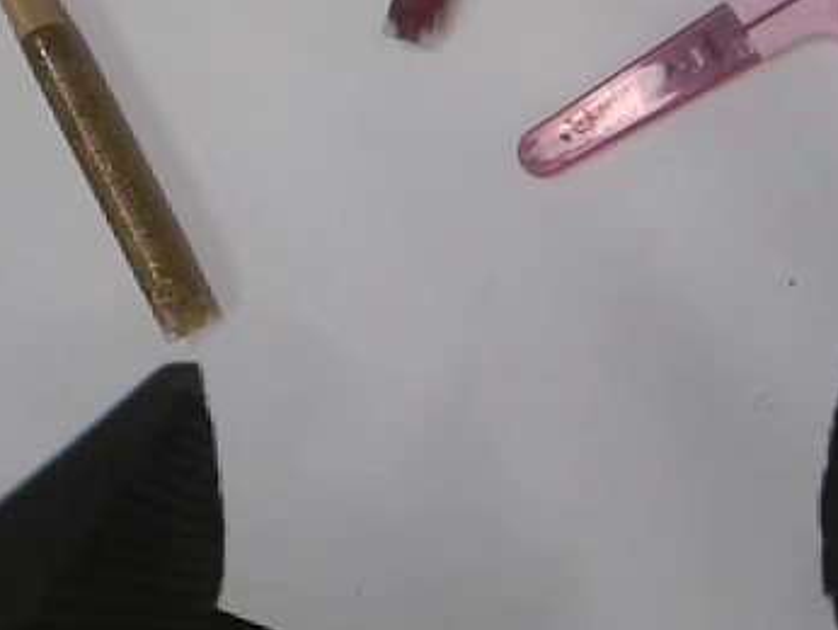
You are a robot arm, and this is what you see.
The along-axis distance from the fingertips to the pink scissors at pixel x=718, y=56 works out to 19.3 cm.
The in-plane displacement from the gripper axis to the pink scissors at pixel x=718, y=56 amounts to 5.7 cm right and 3.5 cm down.
